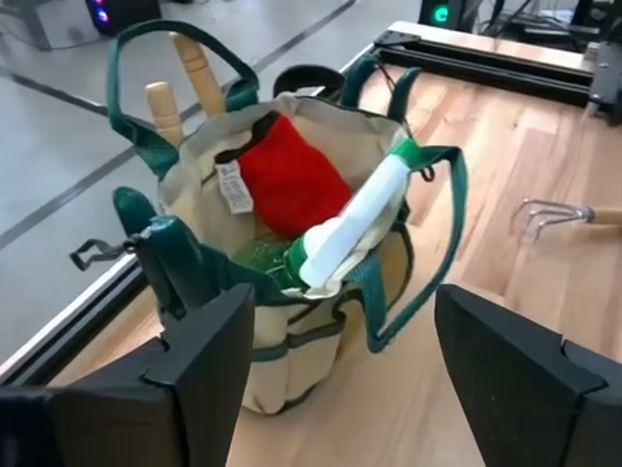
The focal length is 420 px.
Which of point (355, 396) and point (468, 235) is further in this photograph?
point (468, 235)

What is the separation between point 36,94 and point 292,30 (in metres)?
1.66

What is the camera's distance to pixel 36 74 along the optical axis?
254.8 centimetres

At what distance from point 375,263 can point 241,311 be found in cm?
12.1

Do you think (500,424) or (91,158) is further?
(91,158)

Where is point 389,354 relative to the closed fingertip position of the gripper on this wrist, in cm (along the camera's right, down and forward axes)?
(5.1, 7.3, 21.2)

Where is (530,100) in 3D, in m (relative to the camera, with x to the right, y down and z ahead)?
(0.308, -0.186, 0.589)

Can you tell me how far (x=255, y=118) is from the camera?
0.31 meters

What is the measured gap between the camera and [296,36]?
2850 millimetres

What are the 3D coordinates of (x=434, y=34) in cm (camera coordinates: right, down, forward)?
(21.6, -34.8, 73.6)

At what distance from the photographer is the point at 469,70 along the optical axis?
2.041 ft

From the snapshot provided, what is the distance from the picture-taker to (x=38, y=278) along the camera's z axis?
1464mm

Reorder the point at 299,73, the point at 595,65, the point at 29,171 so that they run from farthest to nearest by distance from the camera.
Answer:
the point at 29,171, the point at 595,65, the point at 299,73

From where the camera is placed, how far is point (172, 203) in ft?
0.80

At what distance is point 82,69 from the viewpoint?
259.8 cm

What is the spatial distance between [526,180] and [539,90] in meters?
0.21

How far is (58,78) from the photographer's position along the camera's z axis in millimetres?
2518

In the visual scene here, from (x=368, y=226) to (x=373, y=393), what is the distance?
5.96 inches

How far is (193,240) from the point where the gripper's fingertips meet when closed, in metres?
0.09

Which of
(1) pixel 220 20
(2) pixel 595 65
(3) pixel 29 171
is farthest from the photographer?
(1) pixel 220 20

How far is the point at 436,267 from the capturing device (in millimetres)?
381

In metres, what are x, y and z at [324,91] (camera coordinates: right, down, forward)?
(0.018, -0.194, 0.576)

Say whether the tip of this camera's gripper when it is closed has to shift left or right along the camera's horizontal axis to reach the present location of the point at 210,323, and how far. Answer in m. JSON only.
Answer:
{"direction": "left", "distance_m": 0.028}

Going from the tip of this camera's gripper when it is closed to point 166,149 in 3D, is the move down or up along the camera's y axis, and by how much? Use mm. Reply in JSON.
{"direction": "up", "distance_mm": 68}

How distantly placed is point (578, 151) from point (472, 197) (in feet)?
0.56

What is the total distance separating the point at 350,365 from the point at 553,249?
22.9 cm

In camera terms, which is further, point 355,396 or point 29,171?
point 29,171
